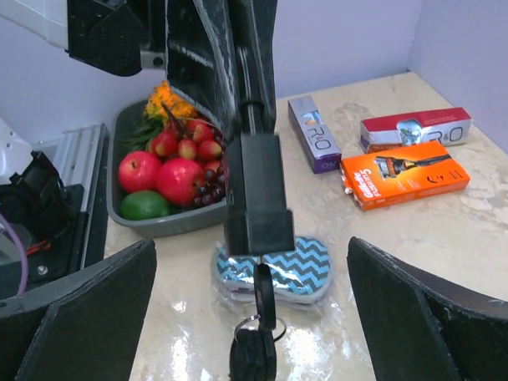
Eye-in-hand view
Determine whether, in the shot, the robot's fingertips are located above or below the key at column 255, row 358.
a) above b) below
a)
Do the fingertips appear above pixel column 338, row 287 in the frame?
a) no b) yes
b)
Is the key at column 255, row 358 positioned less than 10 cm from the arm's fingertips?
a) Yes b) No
a)
